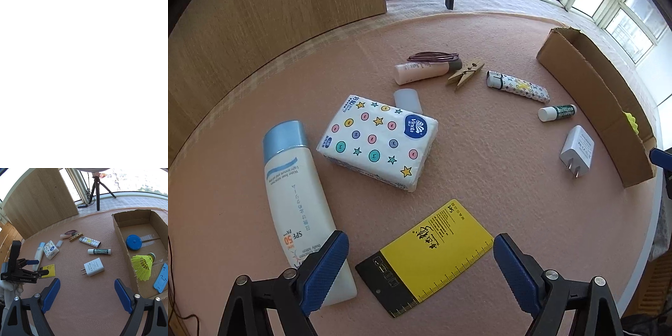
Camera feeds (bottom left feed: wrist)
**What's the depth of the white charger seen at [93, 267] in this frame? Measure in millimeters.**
approx. 202 millimeters

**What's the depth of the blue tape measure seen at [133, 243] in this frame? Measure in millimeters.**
approx. 193 millimeters

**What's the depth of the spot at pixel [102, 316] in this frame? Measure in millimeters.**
approx. 145 millimeters

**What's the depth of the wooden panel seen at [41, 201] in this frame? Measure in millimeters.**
approx. 353 millimeters

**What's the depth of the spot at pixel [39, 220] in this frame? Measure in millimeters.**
approx. 455 millimeters

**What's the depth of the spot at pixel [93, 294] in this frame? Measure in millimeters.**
approx. 186 millimeters

